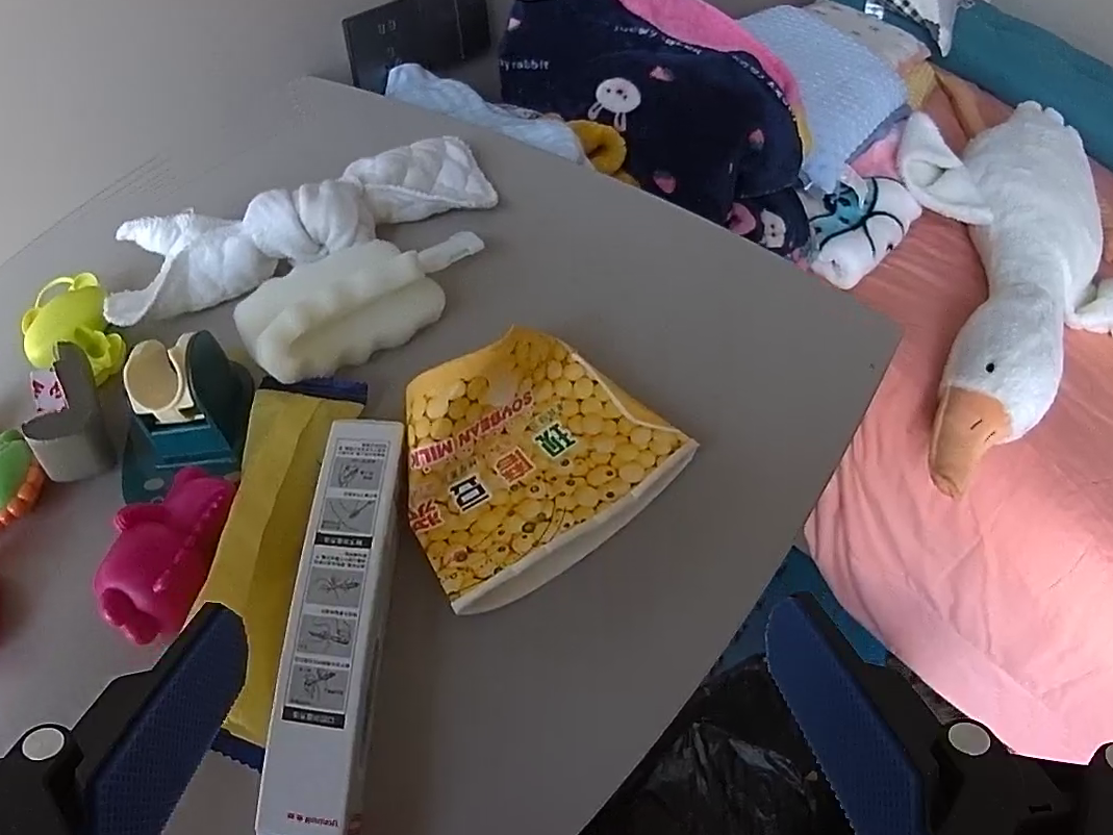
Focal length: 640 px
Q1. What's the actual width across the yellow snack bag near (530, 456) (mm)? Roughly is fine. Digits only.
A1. 92

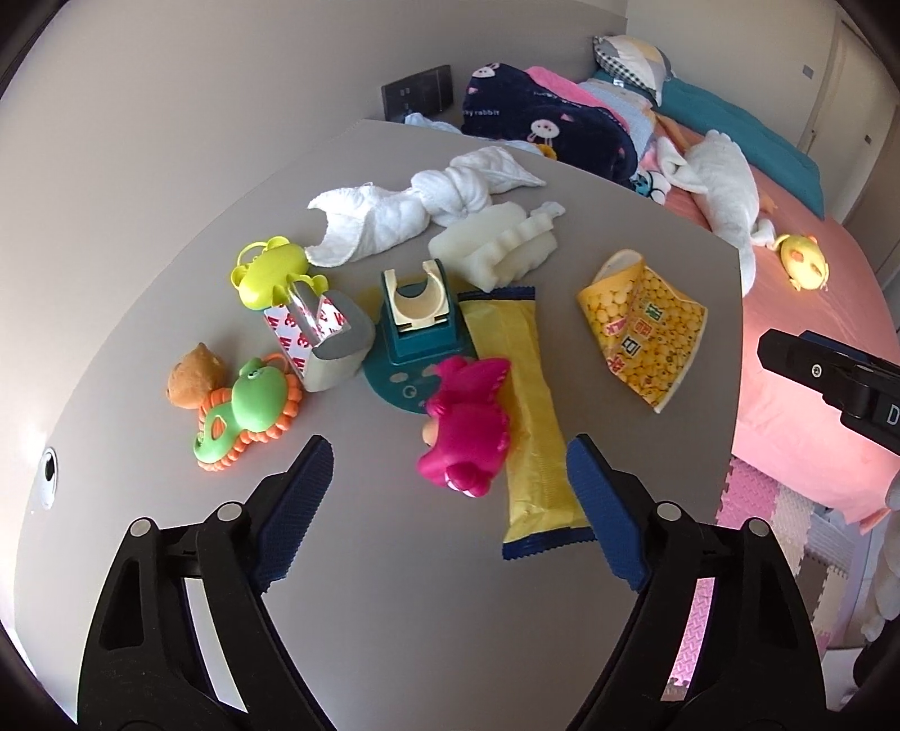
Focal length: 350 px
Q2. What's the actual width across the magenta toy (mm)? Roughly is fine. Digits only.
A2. 34

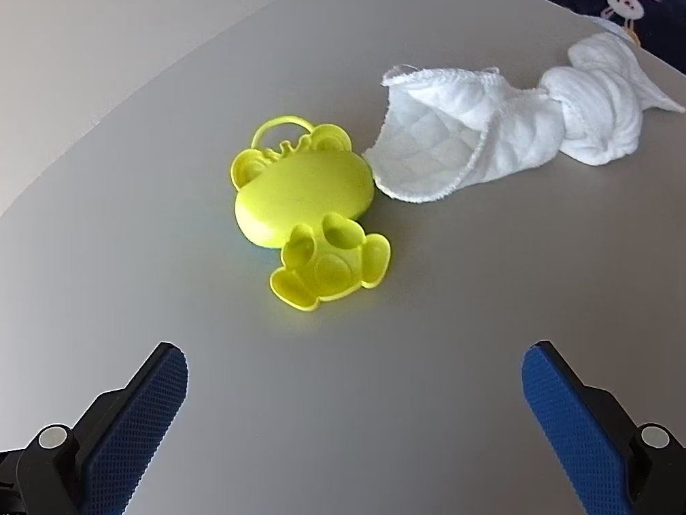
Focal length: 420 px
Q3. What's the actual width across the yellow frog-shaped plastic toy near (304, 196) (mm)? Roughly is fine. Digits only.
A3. 52

